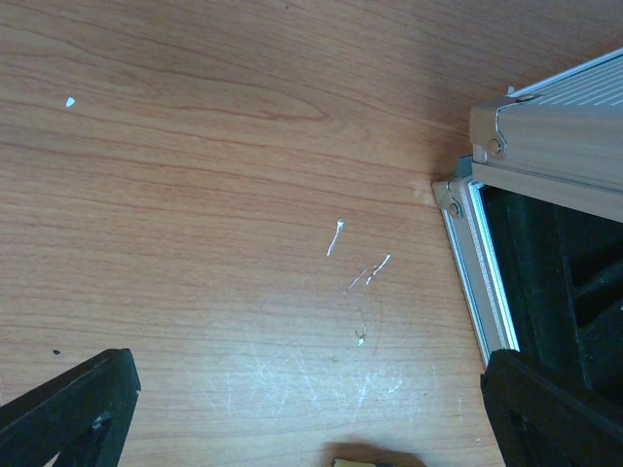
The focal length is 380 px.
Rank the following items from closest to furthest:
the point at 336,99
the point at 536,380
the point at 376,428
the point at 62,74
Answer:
the point at 536,380 → the point at 62,74 → the point at 336,99 → the point at 376,428

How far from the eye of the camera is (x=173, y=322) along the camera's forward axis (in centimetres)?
17.8

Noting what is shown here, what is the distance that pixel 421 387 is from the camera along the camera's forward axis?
22.0cm

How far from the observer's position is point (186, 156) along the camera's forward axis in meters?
0.167

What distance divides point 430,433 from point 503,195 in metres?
0.150

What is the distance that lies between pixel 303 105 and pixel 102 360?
13.4cm

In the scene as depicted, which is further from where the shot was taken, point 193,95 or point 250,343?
point 250,343

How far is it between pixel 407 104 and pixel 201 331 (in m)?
0.149

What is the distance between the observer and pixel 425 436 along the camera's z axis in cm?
22.7

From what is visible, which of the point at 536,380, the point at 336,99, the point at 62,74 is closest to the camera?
the point at 536,380

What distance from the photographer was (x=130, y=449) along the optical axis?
0.600 ft

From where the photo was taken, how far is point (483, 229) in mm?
175

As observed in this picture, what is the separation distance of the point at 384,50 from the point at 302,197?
8.0cm

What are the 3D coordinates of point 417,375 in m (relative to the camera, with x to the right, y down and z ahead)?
(0.063, 0.080, 0.217)

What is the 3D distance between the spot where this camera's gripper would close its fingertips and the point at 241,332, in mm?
98

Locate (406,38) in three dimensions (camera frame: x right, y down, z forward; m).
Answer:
(0.047, -0.095, 0.182)

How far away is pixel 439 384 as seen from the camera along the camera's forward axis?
0.223 meters

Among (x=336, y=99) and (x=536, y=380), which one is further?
(x=336, y=99)

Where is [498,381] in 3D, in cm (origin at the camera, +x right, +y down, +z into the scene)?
(4.5, 3.4, 8.8)

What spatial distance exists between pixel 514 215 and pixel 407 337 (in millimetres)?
86

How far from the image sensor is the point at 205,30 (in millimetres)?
160

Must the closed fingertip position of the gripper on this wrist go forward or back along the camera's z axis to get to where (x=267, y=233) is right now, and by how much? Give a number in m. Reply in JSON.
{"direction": "forward", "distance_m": 0.086}

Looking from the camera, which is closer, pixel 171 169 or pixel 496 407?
pixel 496 407

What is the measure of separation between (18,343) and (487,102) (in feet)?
0.720

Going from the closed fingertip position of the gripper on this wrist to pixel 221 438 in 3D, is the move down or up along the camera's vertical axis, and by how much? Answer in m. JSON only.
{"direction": "down", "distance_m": 0.070}

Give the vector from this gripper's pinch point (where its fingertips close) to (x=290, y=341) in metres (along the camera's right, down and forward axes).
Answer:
(-0.010, 0.020, 0.099)

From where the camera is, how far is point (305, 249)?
0.188m
